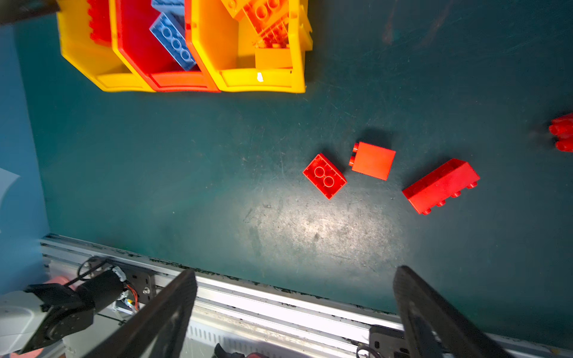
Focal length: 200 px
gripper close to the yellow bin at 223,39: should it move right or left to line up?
Left.
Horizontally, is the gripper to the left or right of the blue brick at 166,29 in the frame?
Right.
